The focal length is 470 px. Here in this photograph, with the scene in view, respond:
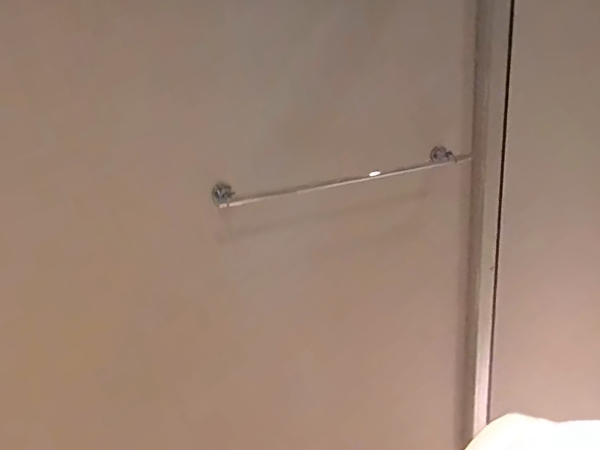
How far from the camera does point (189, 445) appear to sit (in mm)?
950

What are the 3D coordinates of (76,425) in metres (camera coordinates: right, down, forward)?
(-0.439, 0.395, 0.929)

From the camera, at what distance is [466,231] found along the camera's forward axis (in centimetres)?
107.7

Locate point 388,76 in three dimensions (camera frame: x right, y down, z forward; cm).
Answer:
(20.7, -34.7, 110.6)

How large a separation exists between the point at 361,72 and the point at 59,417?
1.00m

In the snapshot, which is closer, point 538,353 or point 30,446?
point 30,446

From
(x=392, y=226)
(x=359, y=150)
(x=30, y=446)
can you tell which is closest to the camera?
(x=30, y=446)

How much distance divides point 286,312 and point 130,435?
1.313 feet

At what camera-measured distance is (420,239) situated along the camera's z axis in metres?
1.11

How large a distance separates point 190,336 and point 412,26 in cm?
80.2

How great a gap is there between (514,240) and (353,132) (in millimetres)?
495

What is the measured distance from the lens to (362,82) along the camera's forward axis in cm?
116.7

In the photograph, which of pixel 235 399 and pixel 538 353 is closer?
pixel 235 399

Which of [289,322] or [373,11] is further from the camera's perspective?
[373,11]

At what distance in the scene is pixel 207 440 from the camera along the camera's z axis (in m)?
0.95

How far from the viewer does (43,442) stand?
2.961ft

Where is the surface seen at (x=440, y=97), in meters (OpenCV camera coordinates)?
(0.302, -0.274, 1.015)

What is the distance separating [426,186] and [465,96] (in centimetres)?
20.4

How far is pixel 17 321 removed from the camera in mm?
944

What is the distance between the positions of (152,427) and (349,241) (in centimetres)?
59.5

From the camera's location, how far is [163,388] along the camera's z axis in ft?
3.18

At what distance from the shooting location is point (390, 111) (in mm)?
1151

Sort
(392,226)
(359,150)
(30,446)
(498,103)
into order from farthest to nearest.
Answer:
(359,150) → (392,226) → (498,103) → (30,446)
